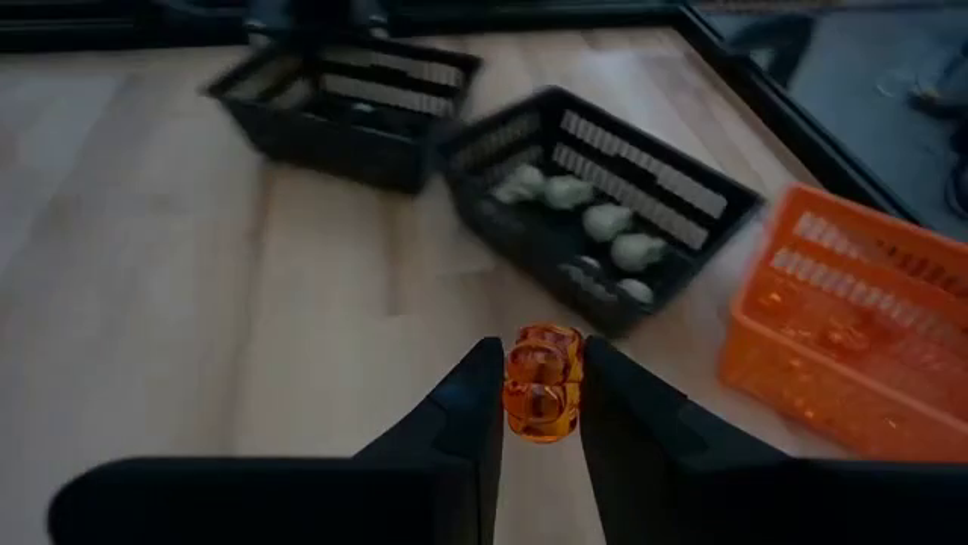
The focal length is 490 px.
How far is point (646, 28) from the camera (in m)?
0.528
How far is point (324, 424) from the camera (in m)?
0.227
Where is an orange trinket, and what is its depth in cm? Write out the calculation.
Location: (543, 383)
Endpoints: (538, 442), (547, 325)
Size in the image = √((547 − 538)² + (442 − 325)²) = 117 px
True size ≈ 2.2 cm
Distance from the camera = focal length × true size / size in the image = 490 × 2.2 / 117 = 9.2 cm
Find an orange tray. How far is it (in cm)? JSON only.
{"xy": [868, 341], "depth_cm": 26.7}
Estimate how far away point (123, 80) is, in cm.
40.8
